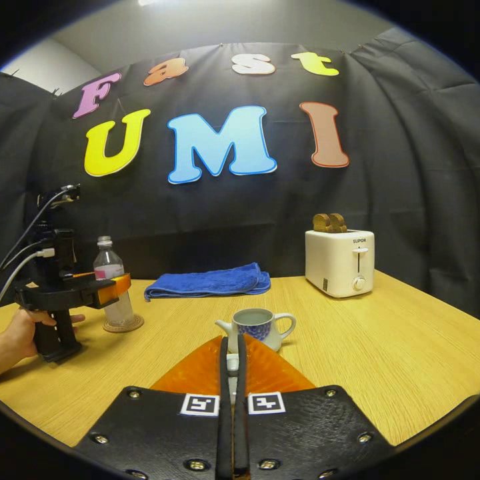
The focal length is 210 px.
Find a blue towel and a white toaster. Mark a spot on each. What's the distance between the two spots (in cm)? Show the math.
Blue towel: at (245, 279), depth ≈ 57.3 cm
White toaster: at (340, 252), depth ≈ 41.8 cm
Offset across the image ≈ 21.4 cm
Depth offset = 57.3 − 41.8 = 15.5 cm
Straight-line distance = √(offset across the image² + depth offset²) = √(21.4² + 15.5²) = 26.4 cm
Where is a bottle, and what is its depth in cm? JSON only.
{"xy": [109, 262], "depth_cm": 34.1}
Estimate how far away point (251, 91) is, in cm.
60.3
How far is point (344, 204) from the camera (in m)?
0.63
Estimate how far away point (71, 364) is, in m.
0.22
